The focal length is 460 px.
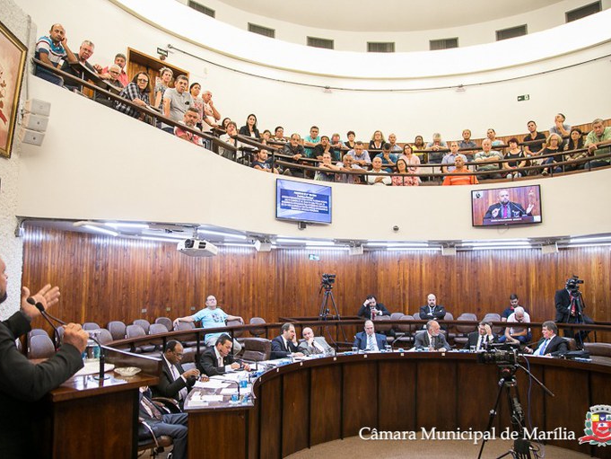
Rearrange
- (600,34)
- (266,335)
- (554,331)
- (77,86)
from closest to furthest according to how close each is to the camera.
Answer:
(77,86), (554,331), (266,335), (600,34)

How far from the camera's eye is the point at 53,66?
5.11 m

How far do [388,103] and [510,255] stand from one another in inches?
222

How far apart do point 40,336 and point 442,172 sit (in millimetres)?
8436

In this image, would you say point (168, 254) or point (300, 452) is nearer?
point (300, 452)

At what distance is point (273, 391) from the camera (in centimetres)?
546

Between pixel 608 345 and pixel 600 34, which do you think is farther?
pixel 600 34

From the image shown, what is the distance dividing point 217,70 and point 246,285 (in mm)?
5710

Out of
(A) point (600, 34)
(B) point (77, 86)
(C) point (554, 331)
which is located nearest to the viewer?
(B) point (77, 86)

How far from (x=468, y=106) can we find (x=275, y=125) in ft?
18.7

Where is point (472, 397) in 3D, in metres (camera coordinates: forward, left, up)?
(6.95, -2.51, -2.53)

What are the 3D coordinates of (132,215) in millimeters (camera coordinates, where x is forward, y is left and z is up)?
(6167, 2356, 195)

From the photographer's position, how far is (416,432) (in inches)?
272

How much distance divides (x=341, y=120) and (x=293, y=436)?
990cm

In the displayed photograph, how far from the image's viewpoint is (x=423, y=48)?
14243 mm

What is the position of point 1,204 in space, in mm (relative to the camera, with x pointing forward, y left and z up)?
(4083, 2757, 228)

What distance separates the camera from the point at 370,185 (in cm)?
1043

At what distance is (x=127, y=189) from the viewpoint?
20.0 feet

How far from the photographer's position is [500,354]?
184 inches

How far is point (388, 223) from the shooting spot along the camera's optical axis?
1044 centimetres

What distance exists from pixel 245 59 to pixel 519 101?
7.80 metres

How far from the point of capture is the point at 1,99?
383cm
